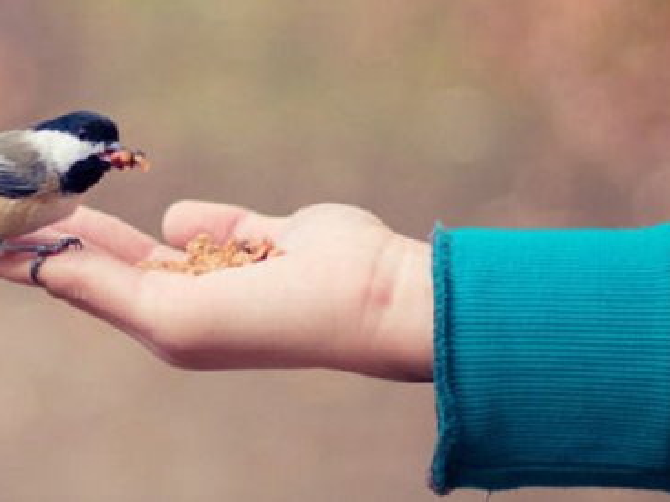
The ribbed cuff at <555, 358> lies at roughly 76 cm from the camera.
